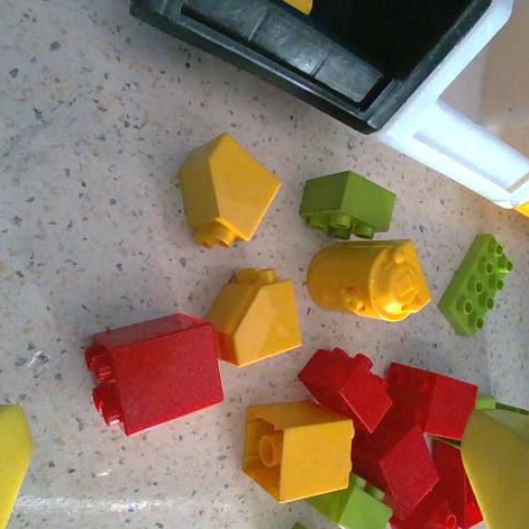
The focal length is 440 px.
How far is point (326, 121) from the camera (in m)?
0.229
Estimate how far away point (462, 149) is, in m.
0.224
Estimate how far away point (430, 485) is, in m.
0.227
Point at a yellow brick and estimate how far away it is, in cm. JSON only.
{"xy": [298, 443], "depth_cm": 18.5}
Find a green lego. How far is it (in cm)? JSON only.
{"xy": [345, 204], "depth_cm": 19.5}
